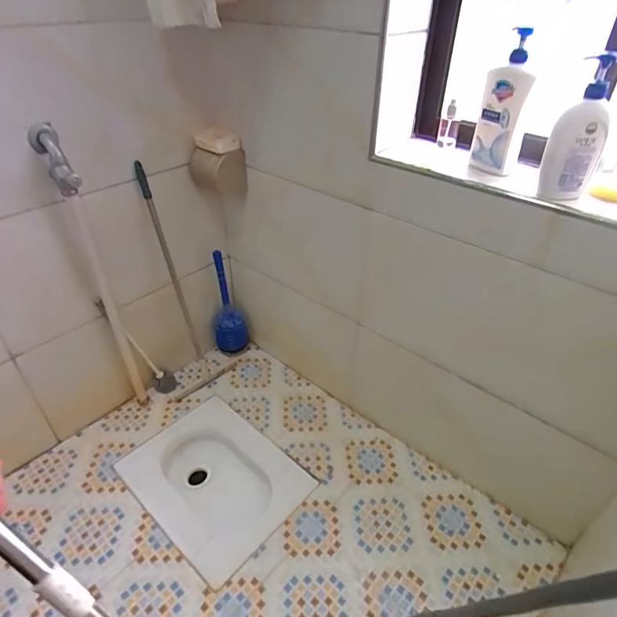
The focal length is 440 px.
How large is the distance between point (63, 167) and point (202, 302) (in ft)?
2.147

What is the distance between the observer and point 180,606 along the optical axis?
1123mm

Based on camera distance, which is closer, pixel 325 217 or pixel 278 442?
pixel 325 217

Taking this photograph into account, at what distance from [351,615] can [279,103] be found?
1.373 metres

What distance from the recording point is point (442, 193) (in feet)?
3.311

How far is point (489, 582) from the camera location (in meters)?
1.169

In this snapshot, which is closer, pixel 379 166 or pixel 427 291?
pixel 379 166

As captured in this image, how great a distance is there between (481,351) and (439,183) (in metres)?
0.525

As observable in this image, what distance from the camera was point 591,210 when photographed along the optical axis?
88.3 cm

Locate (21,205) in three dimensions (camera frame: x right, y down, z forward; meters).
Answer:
(-0.780, -0.280, 1.190)

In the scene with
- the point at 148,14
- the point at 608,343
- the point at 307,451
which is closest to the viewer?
the point at 608,343

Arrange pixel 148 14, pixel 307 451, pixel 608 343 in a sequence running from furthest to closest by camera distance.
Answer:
1. pixel 307 451
2. pixel 148 14
3. pixel 608 343

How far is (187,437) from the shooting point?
159.6cm

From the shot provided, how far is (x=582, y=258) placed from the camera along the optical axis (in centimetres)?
88.3

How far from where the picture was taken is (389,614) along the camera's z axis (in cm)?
111.6

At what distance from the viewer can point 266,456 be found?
4.910 feet

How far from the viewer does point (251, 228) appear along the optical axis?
1515mm

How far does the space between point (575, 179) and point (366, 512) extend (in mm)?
1060

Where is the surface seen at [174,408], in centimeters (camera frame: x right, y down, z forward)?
(-49.9, 37.3, 163.7)

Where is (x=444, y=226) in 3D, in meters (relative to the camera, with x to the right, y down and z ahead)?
(0.324, -0.195, 1.043)

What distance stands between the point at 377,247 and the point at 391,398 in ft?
2.616

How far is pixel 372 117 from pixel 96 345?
1.174 m

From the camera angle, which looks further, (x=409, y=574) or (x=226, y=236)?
(x=226, y=236)
